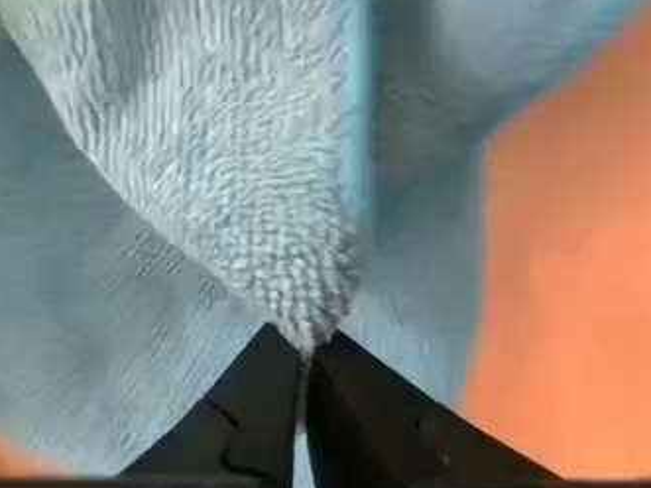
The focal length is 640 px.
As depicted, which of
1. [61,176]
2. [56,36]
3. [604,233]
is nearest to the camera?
[56,36]

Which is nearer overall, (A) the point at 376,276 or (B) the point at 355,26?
(B) the point at 355,26

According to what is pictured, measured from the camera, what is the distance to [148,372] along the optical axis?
0.148 metres

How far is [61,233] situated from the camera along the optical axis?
13.4 centimetres

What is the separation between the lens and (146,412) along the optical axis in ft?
0.499

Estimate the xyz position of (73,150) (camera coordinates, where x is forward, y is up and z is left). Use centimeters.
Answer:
(12.6, 1.9, 5.2)

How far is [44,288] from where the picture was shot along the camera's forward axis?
13.9 cm

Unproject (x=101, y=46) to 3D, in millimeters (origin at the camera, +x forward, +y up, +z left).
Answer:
(107, 34, 39)

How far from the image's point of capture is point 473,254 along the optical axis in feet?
0.483

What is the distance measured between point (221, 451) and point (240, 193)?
61 mm

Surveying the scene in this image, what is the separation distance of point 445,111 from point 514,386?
84 mm

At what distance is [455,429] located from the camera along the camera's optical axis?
0.069m

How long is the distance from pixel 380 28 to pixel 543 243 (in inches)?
2.66

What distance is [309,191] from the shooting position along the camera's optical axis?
11.2 cm

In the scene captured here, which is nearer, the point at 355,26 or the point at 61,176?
the point at 355,26

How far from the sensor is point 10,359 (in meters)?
0.143

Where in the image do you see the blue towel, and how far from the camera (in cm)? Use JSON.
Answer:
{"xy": [297, 298], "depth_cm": 10.4}
